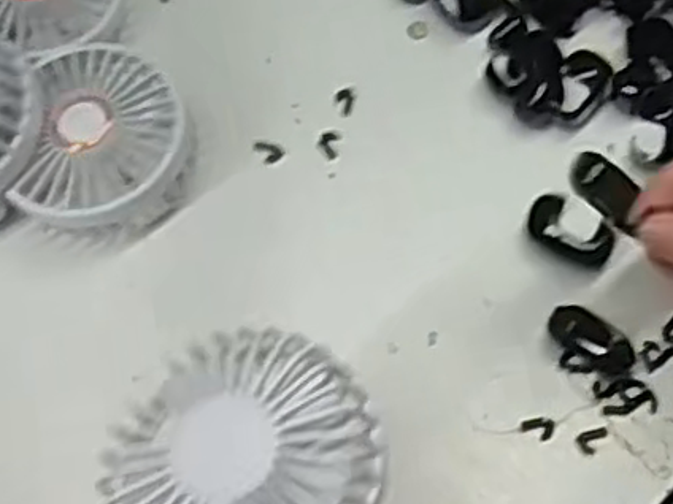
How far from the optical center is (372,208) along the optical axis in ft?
1.66

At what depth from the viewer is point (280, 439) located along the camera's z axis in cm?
32.8

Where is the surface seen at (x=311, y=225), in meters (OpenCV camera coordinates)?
(-0.011, -0.013, 0.505)

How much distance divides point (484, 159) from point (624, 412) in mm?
141

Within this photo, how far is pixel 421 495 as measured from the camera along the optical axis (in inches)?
17.83

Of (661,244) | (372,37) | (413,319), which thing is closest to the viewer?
(661,244)

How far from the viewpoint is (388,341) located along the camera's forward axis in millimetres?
479

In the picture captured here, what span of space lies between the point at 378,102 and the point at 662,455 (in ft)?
0.73

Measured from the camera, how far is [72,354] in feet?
1.61

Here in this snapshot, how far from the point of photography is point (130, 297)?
0.50m

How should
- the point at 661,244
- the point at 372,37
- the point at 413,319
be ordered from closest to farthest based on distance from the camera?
the point at 661,244 → the point at 413,319 → the point at 372,37

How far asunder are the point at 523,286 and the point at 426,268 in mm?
47

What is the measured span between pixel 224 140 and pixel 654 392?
243 millimetres

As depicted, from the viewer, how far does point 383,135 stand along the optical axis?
517 mm

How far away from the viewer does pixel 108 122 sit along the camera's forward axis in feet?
1.61

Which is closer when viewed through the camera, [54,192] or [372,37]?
[54,192]

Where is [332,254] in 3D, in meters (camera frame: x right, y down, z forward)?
(-0.001, 0.001, 0.499)

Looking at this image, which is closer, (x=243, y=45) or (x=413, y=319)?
(x=413, y=319)

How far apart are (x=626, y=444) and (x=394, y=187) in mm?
166

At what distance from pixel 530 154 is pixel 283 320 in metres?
0.14

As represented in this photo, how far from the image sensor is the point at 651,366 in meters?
0.46

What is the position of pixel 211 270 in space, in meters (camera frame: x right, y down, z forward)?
(-0.057, 0.008, 0.501)
